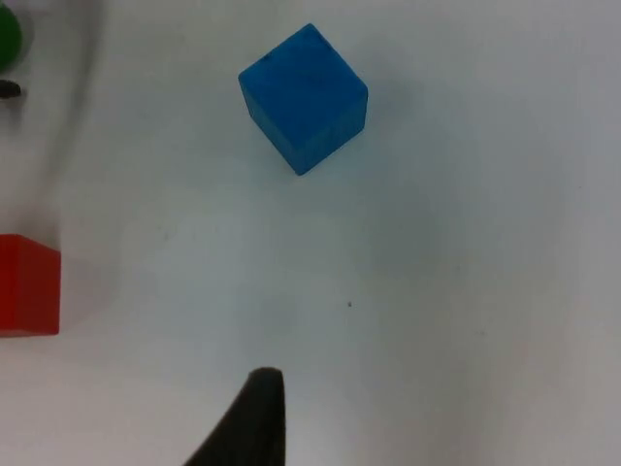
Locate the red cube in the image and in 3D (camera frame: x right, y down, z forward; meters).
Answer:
[28,285], at (-0.142, 0.018, 0.302)

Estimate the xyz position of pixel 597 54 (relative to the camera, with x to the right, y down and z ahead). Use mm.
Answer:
(174, -118, 361)

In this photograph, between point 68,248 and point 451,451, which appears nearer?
point 451,451

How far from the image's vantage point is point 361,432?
1.038 feet

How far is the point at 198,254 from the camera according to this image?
34.2cm

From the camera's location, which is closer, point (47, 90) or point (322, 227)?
point (322, 227)

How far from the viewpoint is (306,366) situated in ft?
1.067

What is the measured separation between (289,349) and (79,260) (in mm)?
132

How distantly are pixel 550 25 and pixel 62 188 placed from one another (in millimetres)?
312

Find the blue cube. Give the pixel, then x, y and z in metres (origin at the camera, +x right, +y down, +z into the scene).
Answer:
(303, 97), at (-0.003, -0.078, 0.305)

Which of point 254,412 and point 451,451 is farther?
point 451,451

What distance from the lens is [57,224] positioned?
34.9 centimetres

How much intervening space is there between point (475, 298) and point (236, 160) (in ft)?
0.526

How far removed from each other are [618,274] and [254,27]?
26.0 cm

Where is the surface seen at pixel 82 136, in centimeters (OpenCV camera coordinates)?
(-13.7, -6.9, 36.1)

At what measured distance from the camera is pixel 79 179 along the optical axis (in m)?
0.355

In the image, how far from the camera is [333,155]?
0.352m

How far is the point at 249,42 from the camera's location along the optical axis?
372 mm

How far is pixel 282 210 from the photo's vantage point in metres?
0.346
